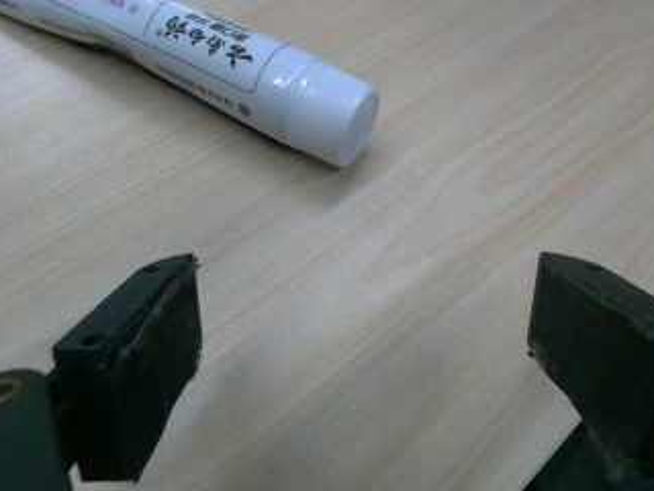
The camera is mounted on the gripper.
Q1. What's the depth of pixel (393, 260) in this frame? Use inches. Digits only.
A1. 5.3

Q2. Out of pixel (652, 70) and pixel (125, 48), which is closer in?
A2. pixel (125, 48)

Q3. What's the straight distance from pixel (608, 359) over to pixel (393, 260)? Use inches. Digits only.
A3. 2.8

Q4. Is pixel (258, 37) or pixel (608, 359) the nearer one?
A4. pixel (608, 359)

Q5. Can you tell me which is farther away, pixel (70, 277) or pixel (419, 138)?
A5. pixel (419, 138)

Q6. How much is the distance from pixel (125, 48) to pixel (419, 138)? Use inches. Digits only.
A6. 4.2

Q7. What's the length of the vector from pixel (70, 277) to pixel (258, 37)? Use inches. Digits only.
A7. 3.6

